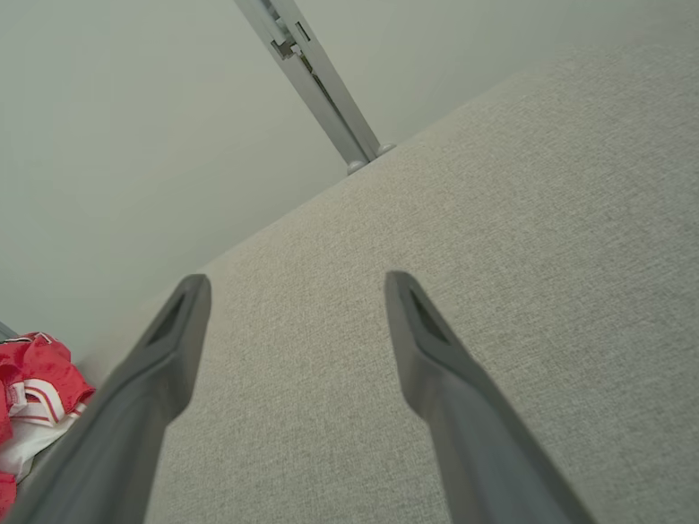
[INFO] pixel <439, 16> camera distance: 72.6 cm
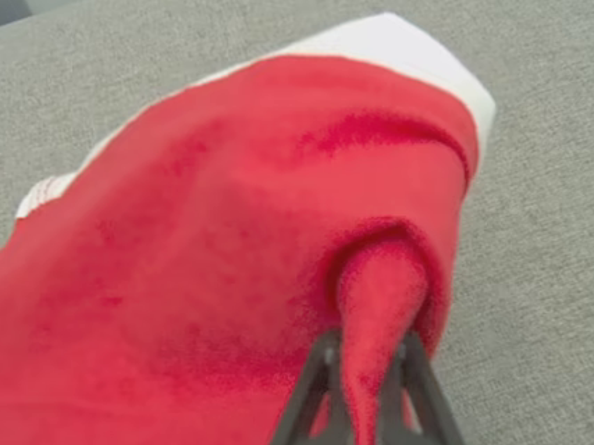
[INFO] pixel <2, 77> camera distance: 33.0 cm
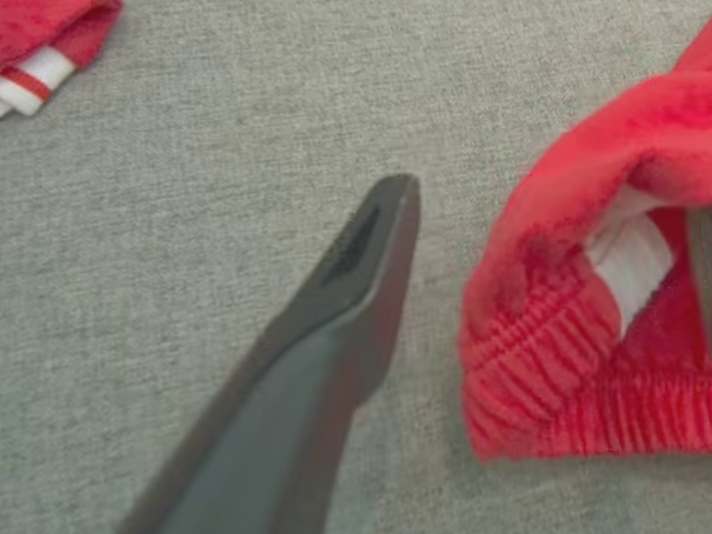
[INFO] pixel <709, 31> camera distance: 17.4 cm
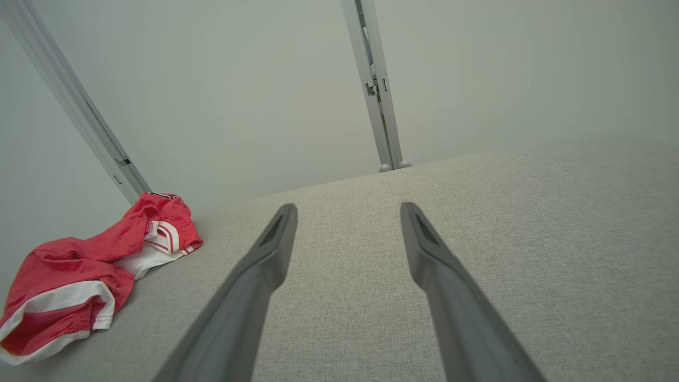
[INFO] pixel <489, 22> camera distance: 64.4 cm
